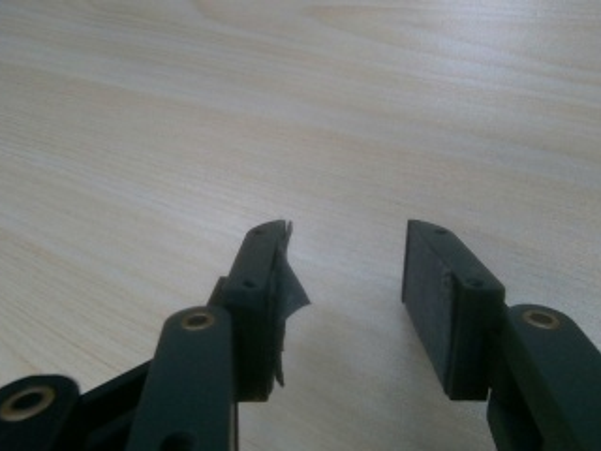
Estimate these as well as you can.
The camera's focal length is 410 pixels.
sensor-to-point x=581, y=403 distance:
4.9 cm
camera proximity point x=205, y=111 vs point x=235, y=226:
point x=235, y=226
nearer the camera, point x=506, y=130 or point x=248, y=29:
point x=506, y=130
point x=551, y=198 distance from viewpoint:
12.7 cm
